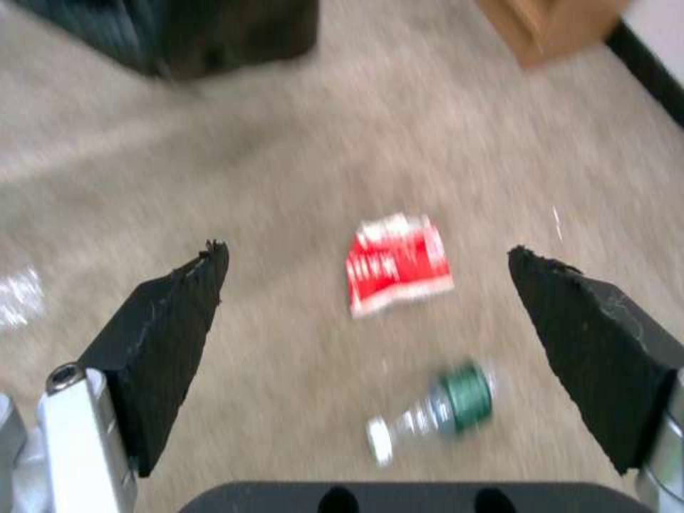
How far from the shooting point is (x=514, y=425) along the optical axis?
1.530 ft

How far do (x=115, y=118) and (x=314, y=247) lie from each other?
0.329 metres

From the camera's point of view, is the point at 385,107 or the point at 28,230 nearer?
the point at 28,230

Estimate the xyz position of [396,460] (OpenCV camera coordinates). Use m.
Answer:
(0.064, 0.183, 0.420)

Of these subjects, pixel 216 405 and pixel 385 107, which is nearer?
pixel 216 405

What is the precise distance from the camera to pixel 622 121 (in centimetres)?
78.0

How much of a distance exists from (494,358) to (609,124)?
0.566 meters

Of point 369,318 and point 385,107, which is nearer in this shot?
point 369,318

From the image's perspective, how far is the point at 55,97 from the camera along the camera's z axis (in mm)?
502

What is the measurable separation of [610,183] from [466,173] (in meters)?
0.324

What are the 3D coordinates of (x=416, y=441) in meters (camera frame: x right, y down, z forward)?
(0.091, 0.171, 0.433)

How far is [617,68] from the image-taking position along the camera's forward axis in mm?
855

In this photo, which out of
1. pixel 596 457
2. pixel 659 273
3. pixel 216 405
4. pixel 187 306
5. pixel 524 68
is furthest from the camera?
pixel 524 68

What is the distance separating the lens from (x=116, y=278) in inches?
16.89

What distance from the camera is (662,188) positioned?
720 millimetres

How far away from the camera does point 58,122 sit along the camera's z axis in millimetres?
489

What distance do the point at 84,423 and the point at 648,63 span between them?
117.5 cm

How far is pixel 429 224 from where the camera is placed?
0.531m

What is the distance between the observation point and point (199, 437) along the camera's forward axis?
0.386m

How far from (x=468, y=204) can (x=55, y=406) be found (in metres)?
0.600

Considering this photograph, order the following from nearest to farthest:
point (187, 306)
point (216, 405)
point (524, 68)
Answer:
point (187, 306) → point (216, 405) → point (524, 68)

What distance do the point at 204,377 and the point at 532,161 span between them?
639 millimetres

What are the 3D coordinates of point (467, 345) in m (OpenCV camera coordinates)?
(0.177, 0.093, 0.495)
